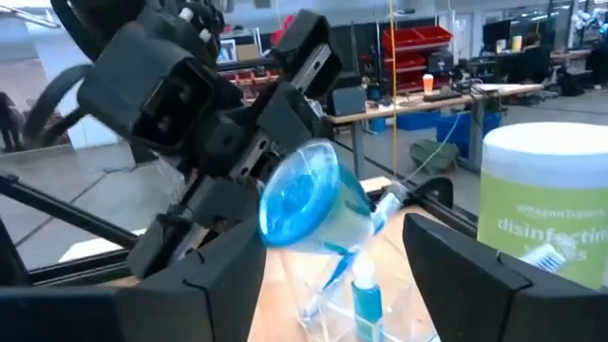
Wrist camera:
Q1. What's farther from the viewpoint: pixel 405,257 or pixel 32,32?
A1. pixel 32,32

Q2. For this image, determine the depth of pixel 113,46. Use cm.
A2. 13.6

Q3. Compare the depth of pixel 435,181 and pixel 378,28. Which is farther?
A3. pixel 378,28

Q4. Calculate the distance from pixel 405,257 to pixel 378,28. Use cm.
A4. 456.2

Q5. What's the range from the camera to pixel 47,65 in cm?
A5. 432.1

